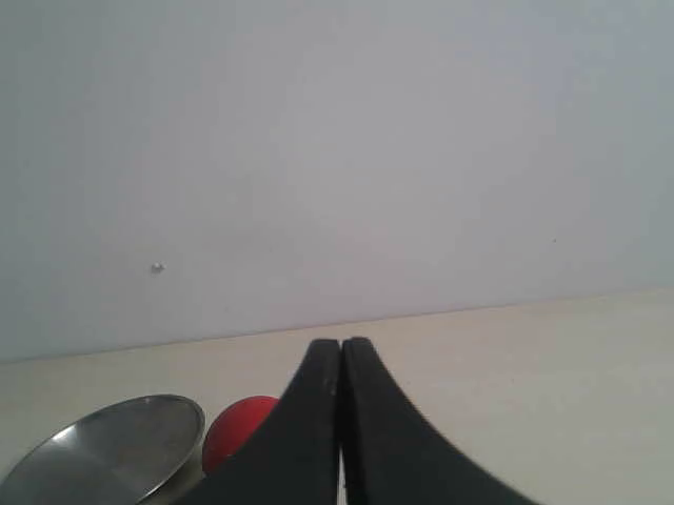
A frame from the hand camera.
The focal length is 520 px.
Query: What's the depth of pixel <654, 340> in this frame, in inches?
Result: Roughly 20.9 inches.
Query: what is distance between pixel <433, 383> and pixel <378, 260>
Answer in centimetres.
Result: roughly 19.7 centimetres
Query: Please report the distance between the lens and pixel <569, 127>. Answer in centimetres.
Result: That's 58.8 centimetres.
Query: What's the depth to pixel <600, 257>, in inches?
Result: Pixel <600, 257> sits about 24.8 inches away.
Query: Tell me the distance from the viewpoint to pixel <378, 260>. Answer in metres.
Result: Around 0.689 metres.
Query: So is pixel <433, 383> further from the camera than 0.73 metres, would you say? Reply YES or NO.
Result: NO
